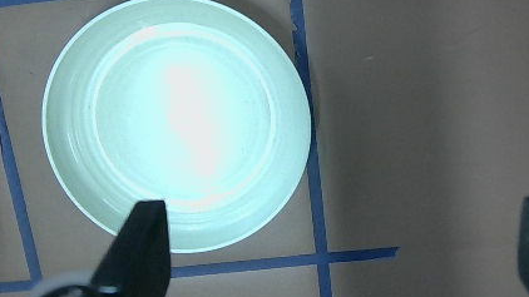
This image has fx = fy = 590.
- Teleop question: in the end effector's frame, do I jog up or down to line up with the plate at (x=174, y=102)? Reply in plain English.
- Shift down.
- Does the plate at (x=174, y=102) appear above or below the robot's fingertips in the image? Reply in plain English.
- In the image, the plate at (x=174, y=102) is above the robot's fingertips.
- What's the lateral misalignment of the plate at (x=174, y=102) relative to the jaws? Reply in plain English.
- It comes to 4.5 inches left.
